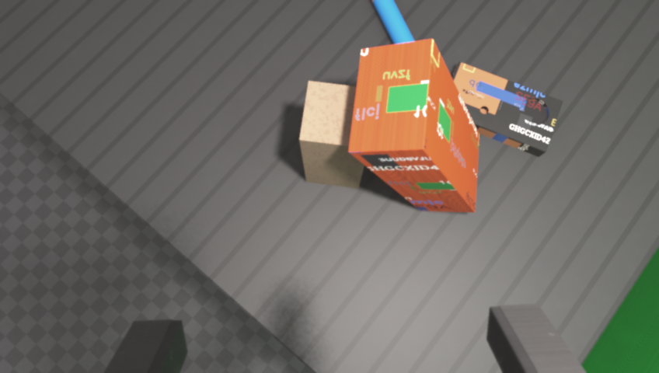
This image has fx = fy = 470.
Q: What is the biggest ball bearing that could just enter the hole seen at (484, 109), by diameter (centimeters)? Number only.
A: 0.8
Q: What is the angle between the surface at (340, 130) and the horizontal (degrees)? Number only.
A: 0
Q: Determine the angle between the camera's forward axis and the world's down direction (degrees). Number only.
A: 14
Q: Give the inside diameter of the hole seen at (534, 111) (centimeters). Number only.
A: 2.7
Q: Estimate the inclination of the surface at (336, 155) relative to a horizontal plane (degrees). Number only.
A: 90
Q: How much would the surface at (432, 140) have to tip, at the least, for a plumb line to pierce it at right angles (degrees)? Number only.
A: 63
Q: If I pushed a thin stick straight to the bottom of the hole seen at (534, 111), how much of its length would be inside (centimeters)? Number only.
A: 0.4
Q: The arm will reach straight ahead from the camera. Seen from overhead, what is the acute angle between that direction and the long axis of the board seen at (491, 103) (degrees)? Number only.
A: 68
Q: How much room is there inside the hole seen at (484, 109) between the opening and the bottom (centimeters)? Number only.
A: 0.6
